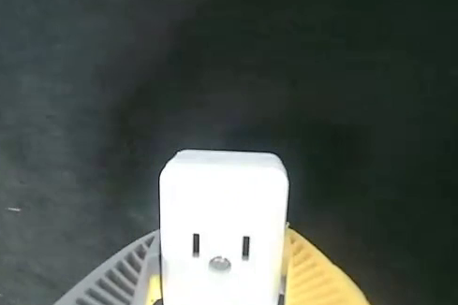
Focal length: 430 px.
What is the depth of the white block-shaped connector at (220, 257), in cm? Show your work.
True size ≈ 3.1 cm
Endpoints: (162, 257), (281, 257)
Size in the image = 281 - 162 = 119 px
Depth = focal length × true size / size in the image = 430 × 3.1 / 119 = 11.2 cm
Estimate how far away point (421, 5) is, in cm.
11.0
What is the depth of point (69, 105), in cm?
13.4
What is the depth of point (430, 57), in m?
0.11
